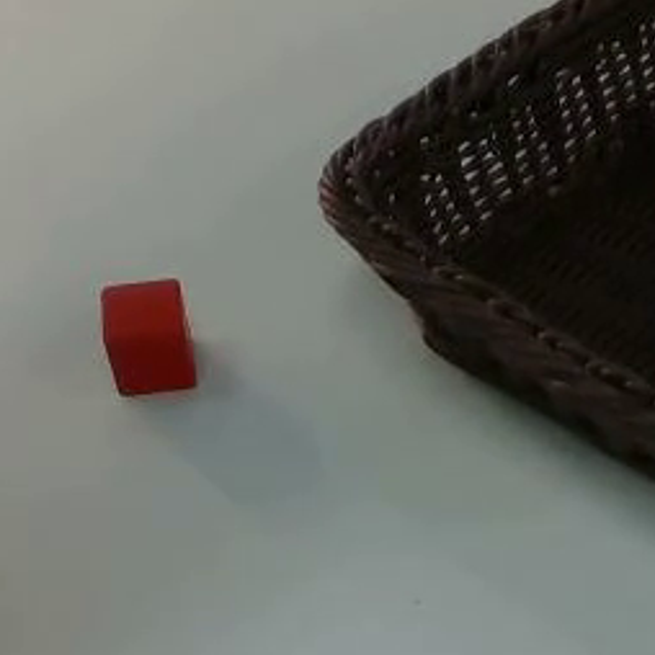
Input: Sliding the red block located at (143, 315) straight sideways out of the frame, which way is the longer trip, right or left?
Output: Right.
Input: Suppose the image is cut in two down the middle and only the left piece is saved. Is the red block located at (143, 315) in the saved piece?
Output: Yes.
